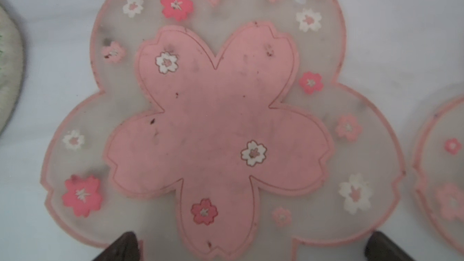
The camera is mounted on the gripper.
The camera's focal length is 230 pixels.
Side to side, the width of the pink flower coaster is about 5.8 inches.
